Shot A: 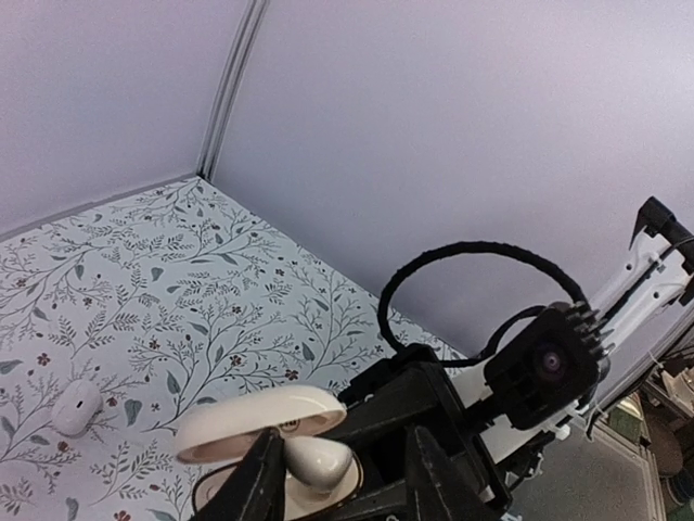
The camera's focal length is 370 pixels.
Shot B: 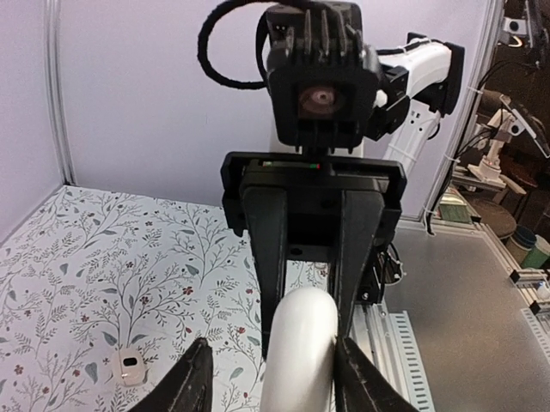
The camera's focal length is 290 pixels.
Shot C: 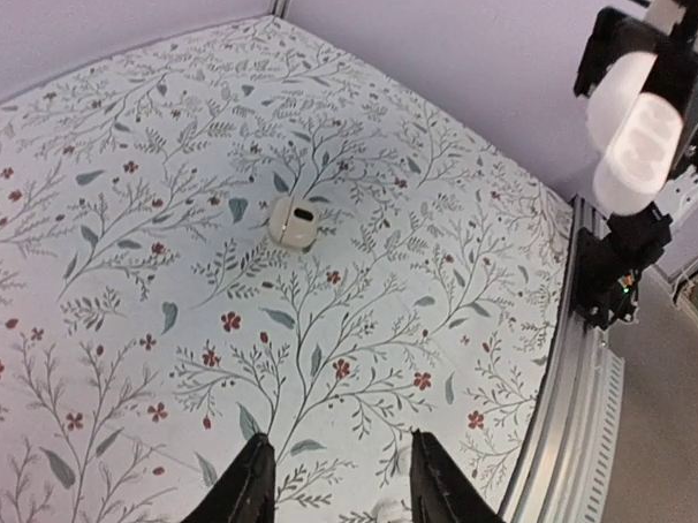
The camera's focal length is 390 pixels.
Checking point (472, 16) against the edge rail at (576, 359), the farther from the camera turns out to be point (472, 16).
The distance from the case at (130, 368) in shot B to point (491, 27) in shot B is 93.0 cm.
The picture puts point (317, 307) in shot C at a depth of 33.6 cm.
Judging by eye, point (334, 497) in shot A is 9.5 cm from the camera.
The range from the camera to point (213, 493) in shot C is 6.5 cm.
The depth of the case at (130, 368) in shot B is 30.6 cm.
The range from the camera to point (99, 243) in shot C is 29.4 cm.
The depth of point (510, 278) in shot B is 57.0 cm.
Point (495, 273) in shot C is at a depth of 44.1 cm.
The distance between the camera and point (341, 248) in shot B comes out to 12.2 cm.
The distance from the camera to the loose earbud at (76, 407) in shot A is 27.9 cm.
